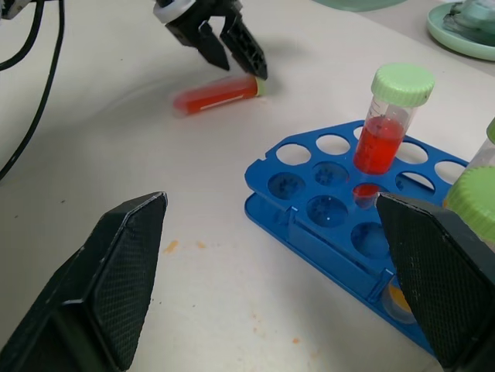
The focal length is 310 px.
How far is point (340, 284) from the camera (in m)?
0.22
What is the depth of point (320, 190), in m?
0.23
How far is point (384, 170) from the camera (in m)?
0.23
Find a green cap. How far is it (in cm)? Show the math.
Pixel: (401, 84)
Edge pixels: (374, 76), (430, 92)
Span in pixels = sqrt((430 - 374)**2 + (92 - 76)**2) = 58 px
Physical span ~ 3.3 cm
Distance from the camera = focal length * physical span / span in pixels = 310 * 3.3 / 58 = 17.6 cm
